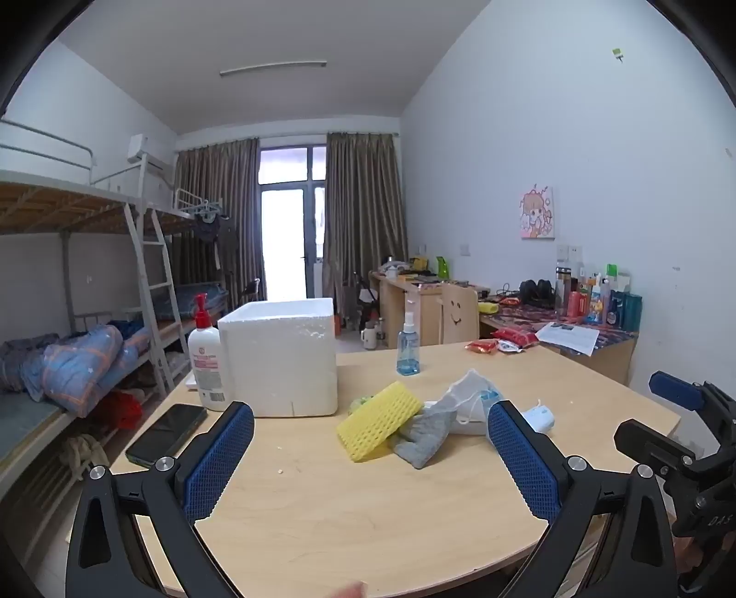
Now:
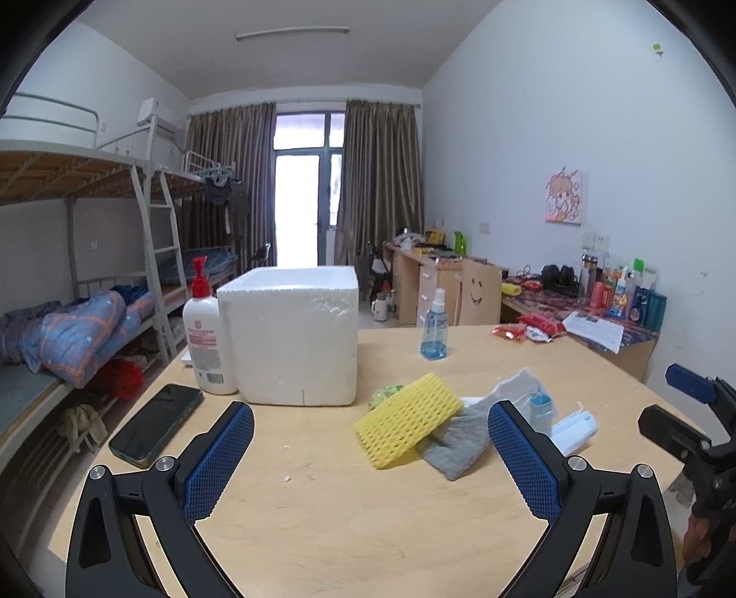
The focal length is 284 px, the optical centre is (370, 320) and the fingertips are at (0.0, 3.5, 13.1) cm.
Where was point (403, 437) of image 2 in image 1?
[374, 434]
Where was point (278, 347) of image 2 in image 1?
[269, 366]
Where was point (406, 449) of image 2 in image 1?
[377, 444]
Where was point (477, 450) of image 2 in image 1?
[437, 441]
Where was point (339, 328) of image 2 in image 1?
[319, 349]
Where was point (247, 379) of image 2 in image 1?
[245, 395]
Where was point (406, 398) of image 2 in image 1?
[376, 402]
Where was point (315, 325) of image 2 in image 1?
[299, 347]
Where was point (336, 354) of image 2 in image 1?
[318, 371]
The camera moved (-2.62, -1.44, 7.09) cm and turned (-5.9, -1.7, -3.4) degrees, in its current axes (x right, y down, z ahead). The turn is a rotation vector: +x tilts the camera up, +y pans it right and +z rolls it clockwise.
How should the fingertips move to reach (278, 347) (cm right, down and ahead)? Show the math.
In image 1: (269, 366)
Lens distortion: too large to triangulate
Depth ≈ 32.9 cm
Right of the camera ≈ -11.1 cm
Down from the camera ≈ 3.2 cm
From the fingertips = (right, down, depth) - fingertips = (-11.1, 3.2, 32.9) - (0.0, 3.5, 13.1) = (-11.1, -0.3, 19.8) cm
Between the fingers? no
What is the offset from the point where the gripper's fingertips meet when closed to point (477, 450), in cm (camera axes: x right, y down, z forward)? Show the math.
In image 1: (437, 441)
Lens distortion: too large to triangulate
Depth ≈ 24.7 cm
Right of the camera ≈ 10.7 cm
Down from the camera ≈ 12.9 cm
From the fingertips = (right, down, depth) - fingertips = (10.7, 12.9, 24.7) - (0.0, 3.5, 13.1) = (10.7, 9.4, 11.6) cm
Between the fingers? no
